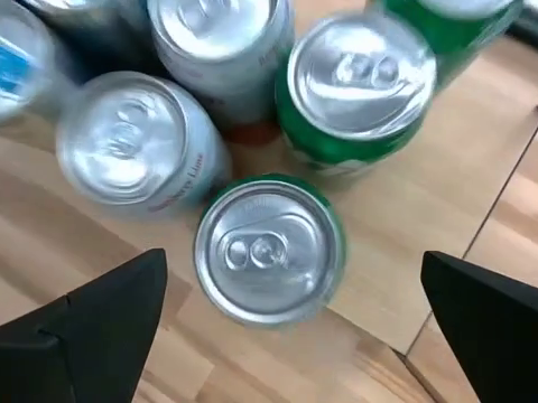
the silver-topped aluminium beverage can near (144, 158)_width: 0.060 m
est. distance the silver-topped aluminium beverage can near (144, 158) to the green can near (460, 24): 0.136 m
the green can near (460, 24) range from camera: 0.142 m
